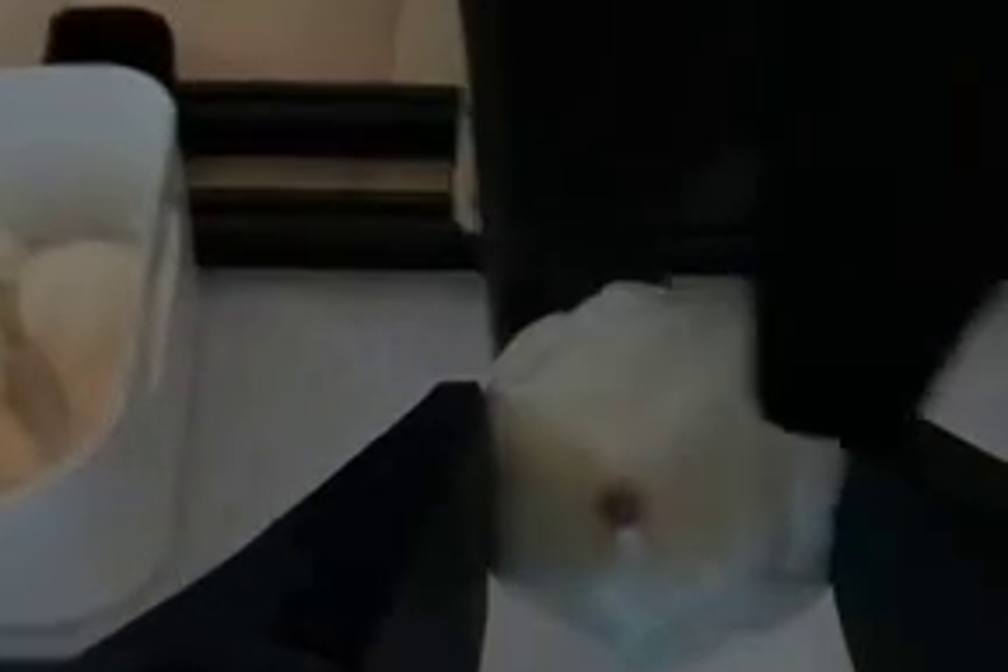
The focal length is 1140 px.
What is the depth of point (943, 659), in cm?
7.9
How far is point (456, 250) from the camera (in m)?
0.383
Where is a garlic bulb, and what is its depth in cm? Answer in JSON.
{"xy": [631, 481], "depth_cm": 10.2}
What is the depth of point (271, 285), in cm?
38.2
